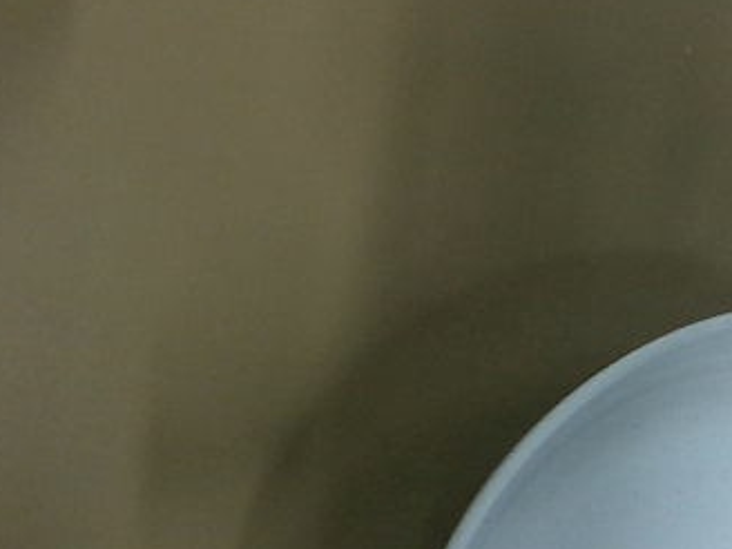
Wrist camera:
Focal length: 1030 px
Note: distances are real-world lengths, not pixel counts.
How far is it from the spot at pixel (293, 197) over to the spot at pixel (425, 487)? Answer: About 0.075 m apart.
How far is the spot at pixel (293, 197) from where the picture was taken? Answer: Its depth is about 0.230 m.
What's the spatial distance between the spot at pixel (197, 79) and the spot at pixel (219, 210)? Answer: Roughly 0.028 m in a straight line.
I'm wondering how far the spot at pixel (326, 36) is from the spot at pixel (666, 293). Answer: About 0.105 m apart.
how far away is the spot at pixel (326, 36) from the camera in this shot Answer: Looks like 0.229 m.
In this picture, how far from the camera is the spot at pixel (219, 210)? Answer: The spot at pixel (219, 210) sits about 0.226 m away.
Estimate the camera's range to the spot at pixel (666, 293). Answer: I'd say 0.257 m.
